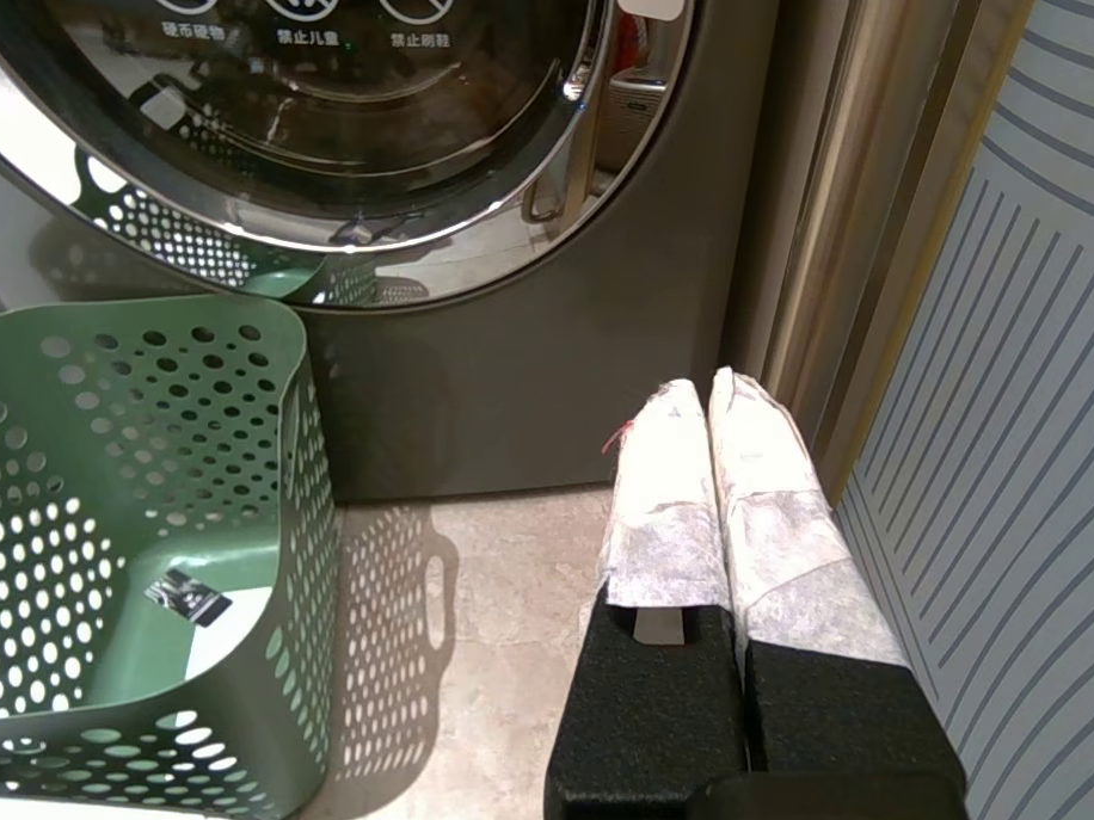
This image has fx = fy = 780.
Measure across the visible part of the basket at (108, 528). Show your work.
Actual size ≈ 39.2 cm
Edges: (108, 302), (108, 803)
Size in the image = 803 - 302 = 501 px
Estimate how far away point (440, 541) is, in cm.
86.5
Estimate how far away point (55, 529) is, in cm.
69.1
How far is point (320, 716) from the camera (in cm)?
64.7
